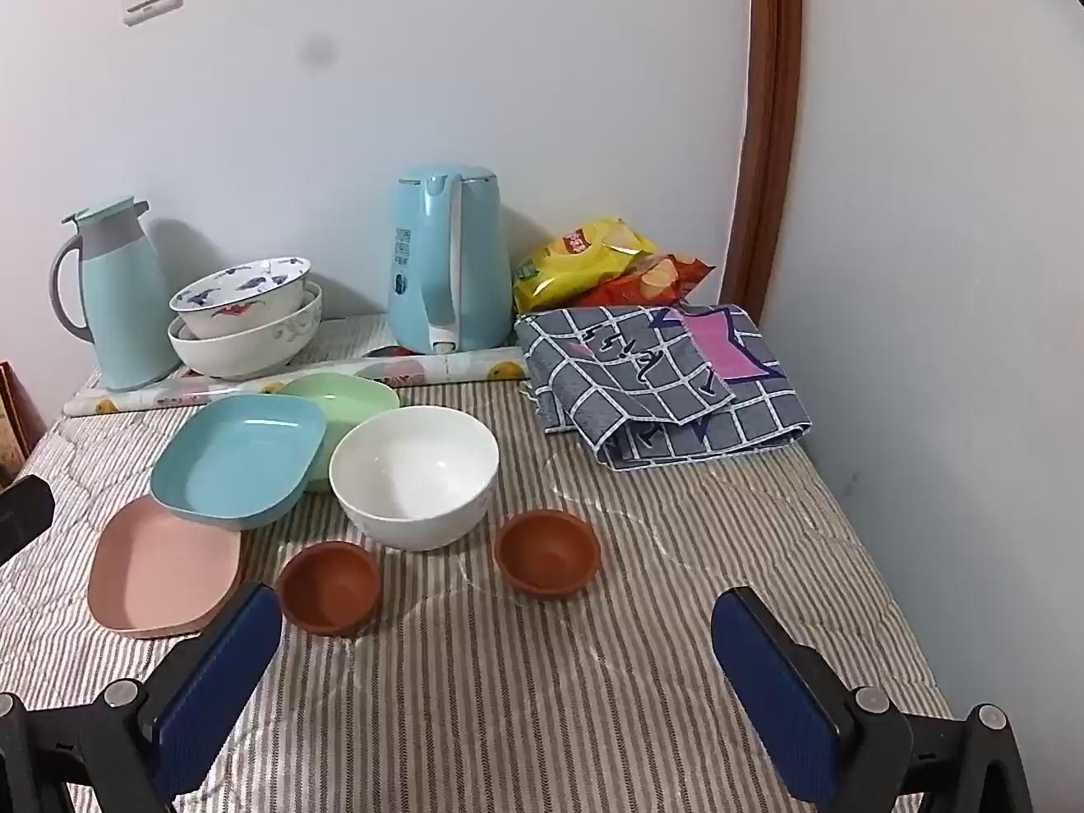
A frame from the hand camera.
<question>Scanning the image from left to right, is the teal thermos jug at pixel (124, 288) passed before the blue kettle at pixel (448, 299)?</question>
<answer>yes</answer>
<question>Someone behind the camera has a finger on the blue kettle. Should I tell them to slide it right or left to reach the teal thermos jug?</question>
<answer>left</answer>
